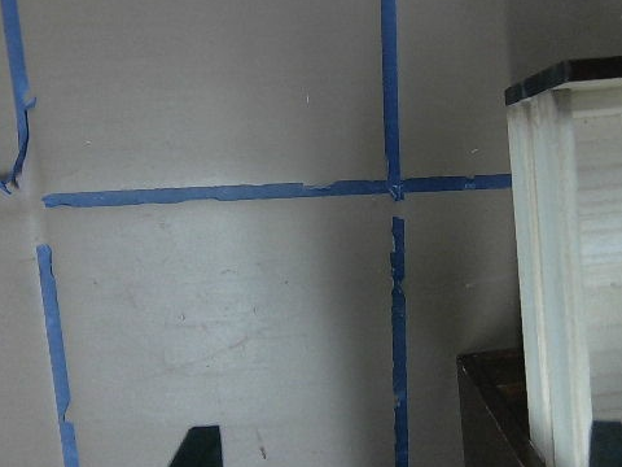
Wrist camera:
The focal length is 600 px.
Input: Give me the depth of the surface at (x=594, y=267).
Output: Roughly 11.9 inches
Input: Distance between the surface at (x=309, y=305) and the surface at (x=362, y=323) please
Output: Roughly 1.6 inches
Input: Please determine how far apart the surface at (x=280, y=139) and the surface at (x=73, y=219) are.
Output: Roughly 5.9 inches
